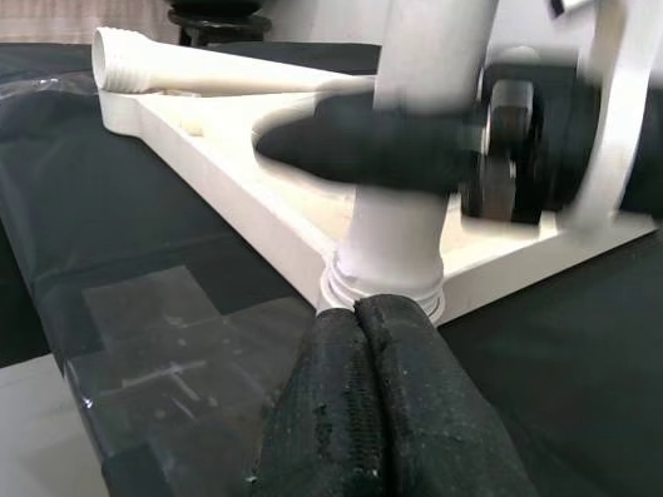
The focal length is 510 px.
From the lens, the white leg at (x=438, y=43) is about 0.16 metres away.
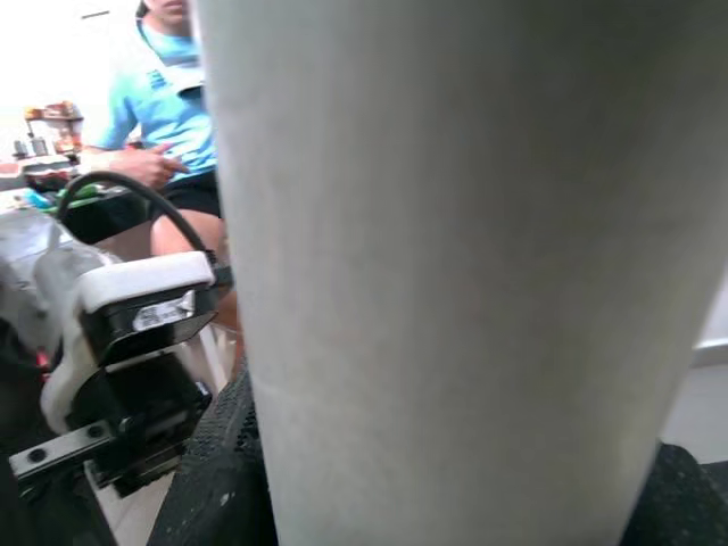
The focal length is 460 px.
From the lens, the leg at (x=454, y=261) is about 0.04 metres away.
